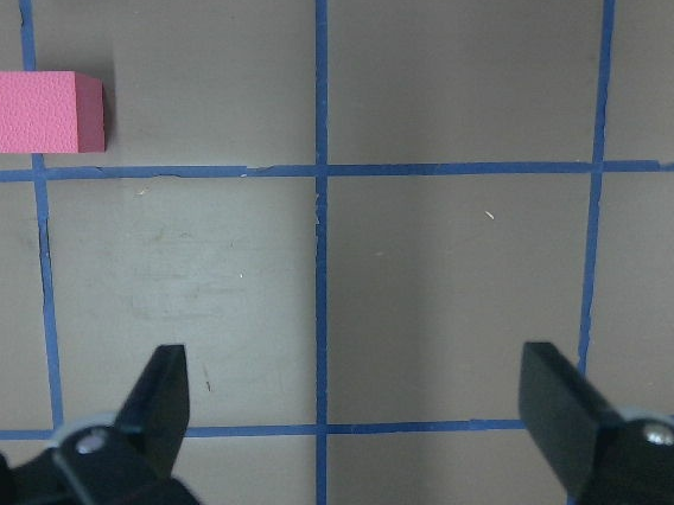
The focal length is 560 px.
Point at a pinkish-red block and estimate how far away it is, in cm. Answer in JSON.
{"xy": [49, 113], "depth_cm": 40.6}
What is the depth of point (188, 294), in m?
0.491
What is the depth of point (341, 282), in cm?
49.2
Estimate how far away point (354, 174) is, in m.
0.478
